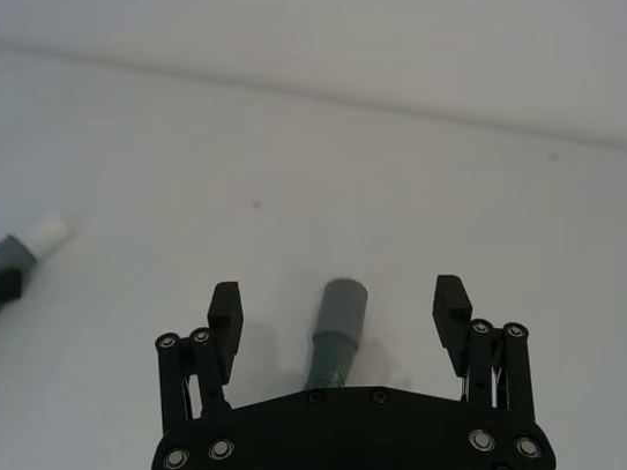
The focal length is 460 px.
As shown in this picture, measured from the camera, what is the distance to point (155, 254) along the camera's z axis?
13.10 inches

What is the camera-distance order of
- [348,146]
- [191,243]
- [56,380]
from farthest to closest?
[348,146]
[191,243]
[56,380]

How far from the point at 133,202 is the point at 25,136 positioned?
0.496 feet

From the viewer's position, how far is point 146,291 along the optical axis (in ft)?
1.014

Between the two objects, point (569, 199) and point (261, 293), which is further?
point (569, 199)

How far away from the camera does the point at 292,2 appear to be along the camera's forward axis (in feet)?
1.252

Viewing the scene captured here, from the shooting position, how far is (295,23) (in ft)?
1.298

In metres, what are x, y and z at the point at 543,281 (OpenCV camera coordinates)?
(0.166, 0.034, 0.324)

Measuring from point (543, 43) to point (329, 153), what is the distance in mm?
195

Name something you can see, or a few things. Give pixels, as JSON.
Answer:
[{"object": "smooth grey cuff", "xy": [342, 303]}]

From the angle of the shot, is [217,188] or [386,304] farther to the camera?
[217,188]

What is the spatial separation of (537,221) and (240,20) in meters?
0.310

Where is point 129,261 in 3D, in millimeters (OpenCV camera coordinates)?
(-132, 19, 327)

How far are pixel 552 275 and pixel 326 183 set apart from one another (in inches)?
7.53

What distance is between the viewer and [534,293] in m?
0.316

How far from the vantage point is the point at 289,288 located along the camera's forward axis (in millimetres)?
314

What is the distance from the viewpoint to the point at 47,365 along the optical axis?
0.884 ft

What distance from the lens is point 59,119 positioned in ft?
1.468
